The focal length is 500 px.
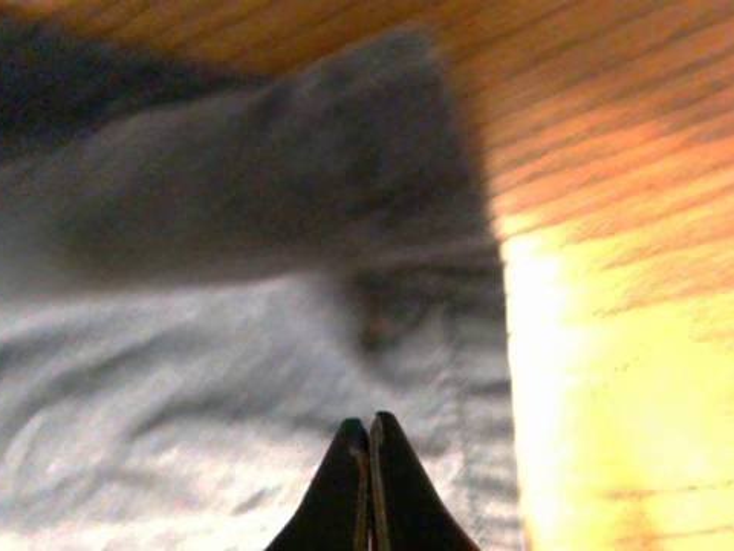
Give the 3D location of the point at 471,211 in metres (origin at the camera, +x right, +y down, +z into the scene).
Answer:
(0.021, -0.013, 0.101)

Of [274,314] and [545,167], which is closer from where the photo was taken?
[545,167]

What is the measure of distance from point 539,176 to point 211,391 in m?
0.096

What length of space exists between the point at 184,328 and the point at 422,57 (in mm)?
83

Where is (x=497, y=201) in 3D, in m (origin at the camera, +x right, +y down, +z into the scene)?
(0.026, -0.015, 0.099)

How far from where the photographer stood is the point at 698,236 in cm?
10.0

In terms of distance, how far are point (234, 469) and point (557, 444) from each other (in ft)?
0.300

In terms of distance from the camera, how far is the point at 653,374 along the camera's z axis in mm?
119

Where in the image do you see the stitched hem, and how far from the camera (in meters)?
[470,429], 0.132 meters

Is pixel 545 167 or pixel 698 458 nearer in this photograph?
pixel 545 167

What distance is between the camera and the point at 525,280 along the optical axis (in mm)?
108

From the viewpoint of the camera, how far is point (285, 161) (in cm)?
9.8

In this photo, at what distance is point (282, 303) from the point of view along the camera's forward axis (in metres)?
0.116

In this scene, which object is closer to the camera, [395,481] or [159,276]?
[395,481]

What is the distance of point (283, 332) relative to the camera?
0.120m

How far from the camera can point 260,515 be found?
15.5 cm

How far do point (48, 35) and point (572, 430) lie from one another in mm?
146

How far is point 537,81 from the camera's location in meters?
0.087
